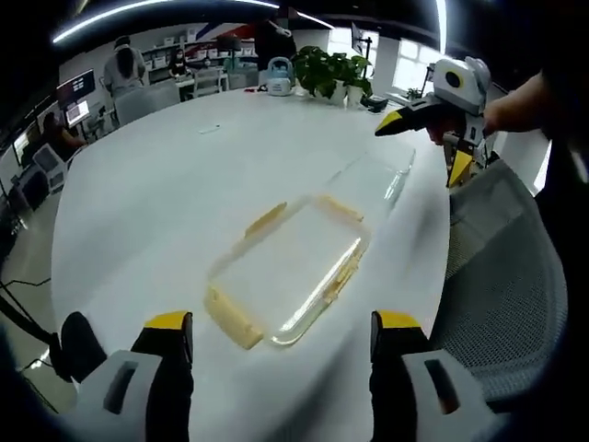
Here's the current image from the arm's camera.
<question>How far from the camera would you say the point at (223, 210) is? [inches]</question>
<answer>9.7 in</answer>
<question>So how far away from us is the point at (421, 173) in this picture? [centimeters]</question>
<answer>38.0 cm</answer>
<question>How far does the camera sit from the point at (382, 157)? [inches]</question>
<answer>16.0 in</answer>
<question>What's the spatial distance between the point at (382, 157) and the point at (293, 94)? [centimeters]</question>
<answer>73.8 cm</answer>
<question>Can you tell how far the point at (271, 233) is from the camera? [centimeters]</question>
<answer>22.6 cm</answer>
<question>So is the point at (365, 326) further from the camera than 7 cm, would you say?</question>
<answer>yes</answer>
